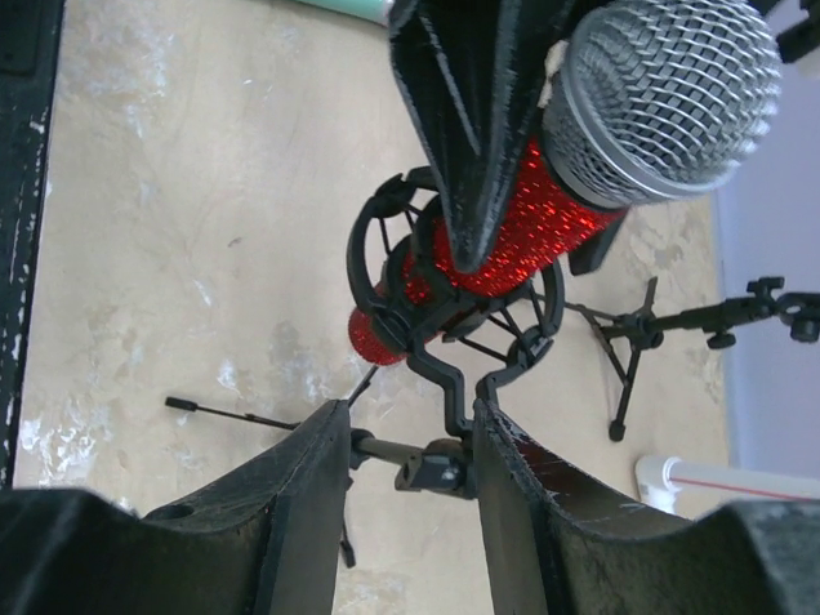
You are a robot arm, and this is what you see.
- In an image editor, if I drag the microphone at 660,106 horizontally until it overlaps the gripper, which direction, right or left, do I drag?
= left
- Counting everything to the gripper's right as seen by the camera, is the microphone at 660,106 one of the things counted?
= yes
